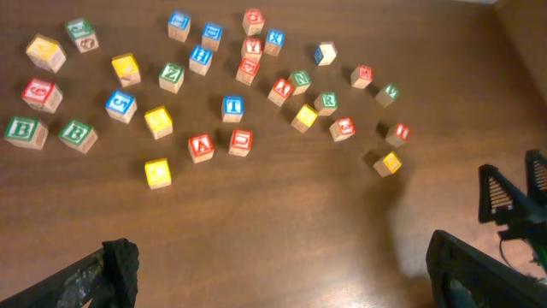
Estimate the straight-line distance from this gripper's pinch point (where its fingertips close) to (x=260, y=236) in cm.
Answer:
35.0

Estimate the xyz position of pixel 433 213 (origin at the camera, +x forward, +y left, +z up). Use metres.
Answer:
(0.546, -0.316, -0.117)

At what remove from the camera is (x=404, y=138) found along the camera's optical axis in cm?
54.6

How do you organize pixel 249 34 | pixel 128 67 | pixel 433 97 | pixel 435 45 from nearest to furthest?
1. pixel 128 67
2. pixel 249 34
3. pixel 433 97
4. pixel 435 45

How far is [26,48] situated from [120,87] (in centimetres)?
14.5

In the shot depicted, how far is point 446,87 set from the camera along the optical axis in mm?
683

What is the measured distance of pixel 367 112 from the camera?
578 millimetres

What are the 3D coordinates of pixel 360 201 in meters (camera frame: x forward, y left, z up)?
(0.504, -0.156, -0.085)

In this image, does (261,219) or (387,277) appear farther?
(387,277)

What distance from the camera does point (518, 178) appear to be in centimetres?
65.4

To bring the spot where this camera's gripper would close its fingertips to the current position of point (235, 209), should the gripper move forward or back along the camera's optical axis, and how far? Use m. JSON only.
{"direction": "forward", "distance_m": 0.338}

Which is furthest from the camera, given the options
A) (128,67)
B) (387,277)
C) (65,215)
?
(387,277)

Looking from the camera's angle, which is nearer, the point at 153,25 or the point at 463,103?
the point at 153,25

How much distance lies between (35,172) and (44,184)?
0.067 ft

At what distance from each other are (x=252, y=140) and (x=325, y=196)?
0.16 meters

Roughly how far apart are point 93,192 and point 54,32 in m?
0.27

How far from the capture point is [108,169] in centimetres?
39.8

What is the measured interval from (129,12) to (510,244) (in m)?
0.88

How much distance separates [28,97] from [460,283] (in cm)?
49.4

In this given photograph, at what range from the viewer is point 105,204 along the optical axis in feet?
1.25

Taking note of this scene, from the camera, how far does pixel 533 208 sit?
0.33 meters

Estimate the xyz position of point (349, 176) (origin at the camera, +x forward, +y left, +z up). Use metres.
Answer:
(0.515, -0.141, -0.041)

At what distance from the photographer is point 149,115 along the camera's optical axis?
41.1 cm

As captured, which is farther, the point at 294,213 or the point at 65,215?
the point at 294,213

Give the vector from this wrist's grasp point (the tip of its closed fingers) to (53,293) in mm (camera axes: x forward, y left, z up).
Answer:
(-32, 49, 2)

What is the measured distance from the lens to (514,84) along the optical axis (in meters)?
0.78

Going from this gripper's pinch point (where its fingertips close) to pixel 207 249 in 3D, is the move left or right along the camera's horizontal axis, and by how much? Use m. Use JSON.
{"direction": "left", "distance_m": 0.096}
